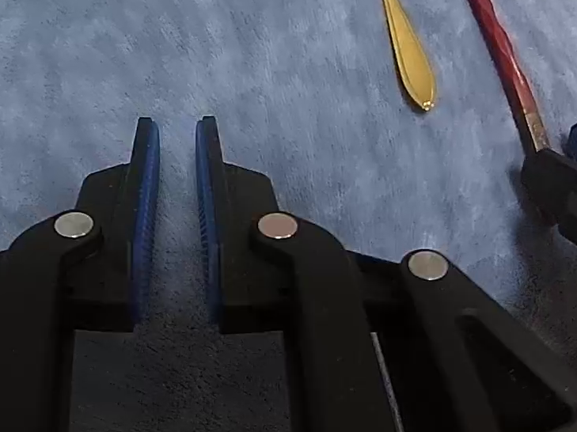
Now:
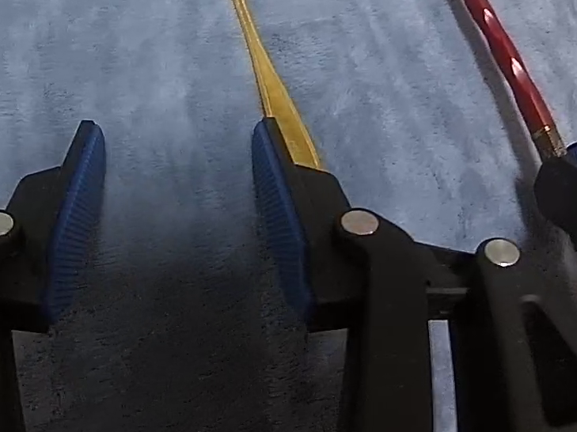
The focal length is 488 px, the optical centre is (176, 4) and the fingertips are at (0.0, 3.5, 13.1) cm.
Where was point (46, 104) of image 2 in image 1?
[232, 26]
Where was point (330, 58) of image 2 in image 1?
out of view
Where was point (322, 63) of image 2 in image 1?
out of view
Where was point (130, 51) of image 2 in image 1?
out of view
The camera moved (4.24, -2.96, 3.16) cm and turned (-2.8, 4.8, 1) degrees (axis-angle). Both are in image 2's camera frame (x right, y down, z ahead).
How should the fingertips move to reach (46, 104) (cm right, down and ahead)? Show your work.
Match in image 1: (232, 26)
Lens distortion: small
Corrected for the turn = (232, 26) rotated by (2.8, -4.8, -1) degrees = (191, 1)
Parallax in x = 191 - 46 = 145 px
Pixels from centre = 191 - 176 = 15 px
Depth = (focal length × move right - pixels from centre × move ahead) / parallax = (488 × 4.24 - 15 × 3.16) / 145 = (2069.12 - 47.4) / 145 = 2021.72 / 145 = 13.9 cm
Right of the camera ≈ -3.9 cm
Down from the camera ≈ 3.0 cm
Offset = (right, down, depth) - fingertips = (-3.9, 3.0, 13.9) - (0.0, 3.5, 13.1) = (-3.9, -0.5, 0.8) cm
Between the fingers? maybe
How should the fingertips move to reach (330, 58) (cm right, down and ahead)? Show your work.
Match in image 1: out of view, so can't triangulate
Estimated depth ≈ 13.7 cm
Right of the camera ≈ 4.5 cm
Down from the camera ≈ 1.6 cm
Offset = (right, down, depth) - fingertips = (4.5, 1.6, 13.7) - (0.0, 3.5, 13.1) = (4.5, -1.9, 0.6) cm
Between the fingers? maybe
